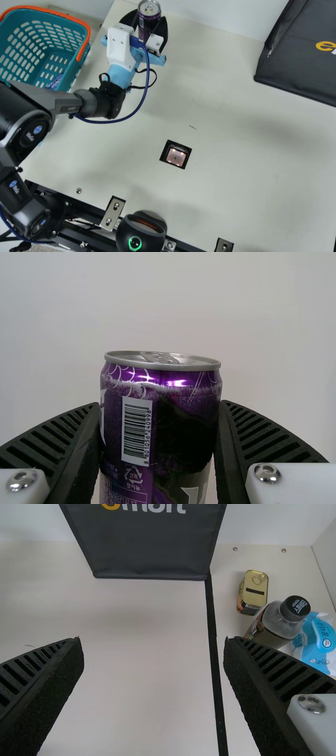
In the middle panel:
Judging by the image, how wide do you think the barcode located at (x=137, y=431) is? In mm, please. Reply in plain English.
For the barcode located at (x=137, y=431), the width is 12 mm.

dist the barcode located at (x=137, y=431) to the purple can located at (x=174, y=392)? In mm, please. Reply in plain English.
distance from the barcode located at (x=137, y=431) to the purple can located at (x=174, y=392) is roughly 21 mm

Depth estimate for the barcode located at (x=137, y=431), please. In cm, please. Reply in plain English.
In this image, the depth of the barcode located at (x=137, y=431) is roughly 8.9 cm.

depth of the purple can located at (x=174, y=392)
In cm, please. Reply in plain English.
The range from the camera to the purple can located at (x=174, y=392) is 8.6 cm.

